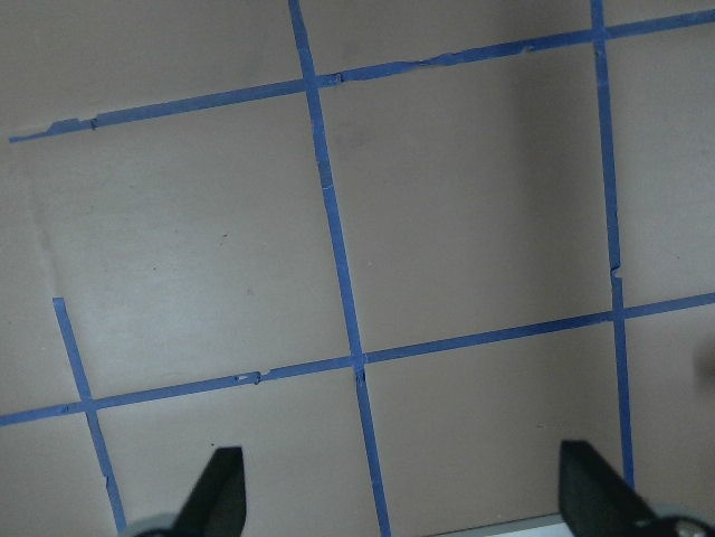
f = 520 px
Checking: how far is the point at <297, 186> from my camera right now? 0.440 metres
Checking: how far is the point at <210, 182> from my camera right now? 0.437 metres
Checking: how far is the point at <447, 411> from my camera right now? 0.485 metres
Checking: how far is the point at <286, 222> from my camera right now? 0.445 metres
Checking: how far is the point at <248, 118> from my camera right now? 0.427 metres
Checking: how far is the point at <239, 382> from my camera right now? 0.472 metres
